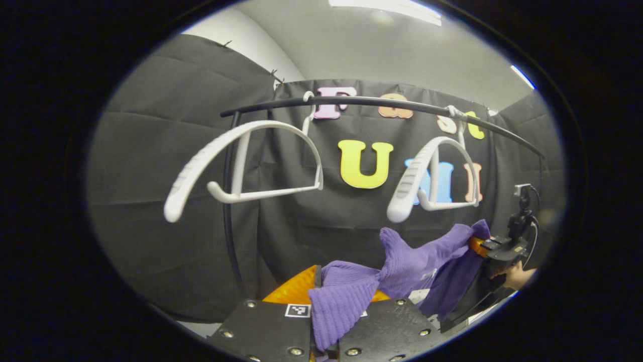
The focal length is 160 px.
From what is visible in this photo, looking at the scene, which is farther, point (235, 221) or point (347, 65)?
point (347, 65)

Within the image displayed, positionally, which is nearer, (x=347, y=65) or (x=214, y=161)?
(x=214, y=161)

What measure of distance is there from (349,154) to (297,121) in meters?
0.523

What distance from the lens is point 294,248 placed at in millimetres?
1050

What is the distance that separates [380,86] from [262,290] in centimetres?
219.7

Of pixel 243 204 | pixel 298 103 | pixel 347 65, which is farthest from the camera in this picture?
pixel 347 65

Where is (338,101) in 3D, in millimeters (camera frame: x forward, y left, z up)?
(256, -31, 169)

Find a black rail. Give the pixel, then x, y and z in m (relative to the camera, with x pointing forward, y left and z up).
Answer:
[382, 103], at (0.235, -0.107, 0.161)

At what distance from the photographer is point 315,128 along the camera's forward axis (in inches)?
44.23

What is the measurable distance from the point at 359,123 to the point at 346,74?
2.539 meters

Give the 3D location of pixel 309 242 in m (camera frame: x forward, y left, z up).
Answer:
(1.027, 0.078, -0.452)

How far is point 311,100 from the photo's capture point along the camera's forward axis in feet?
0.845

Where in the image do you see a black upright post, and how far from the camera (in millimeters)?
[228,216], 366 millimeters

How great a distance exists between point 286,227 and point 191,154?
806 millimetres

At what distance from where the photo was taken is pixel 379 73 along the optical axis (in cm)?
219.9

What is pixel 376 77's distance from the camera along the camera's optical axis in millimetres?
2358

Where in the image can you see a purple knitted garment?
(412, 261)

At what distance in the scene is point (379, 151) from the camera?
977mm

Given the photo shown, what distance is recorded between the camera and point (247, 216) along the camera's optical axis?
1027mm

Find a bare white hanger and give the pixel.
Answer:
(241,165)

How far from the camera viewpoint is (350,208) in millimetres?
984
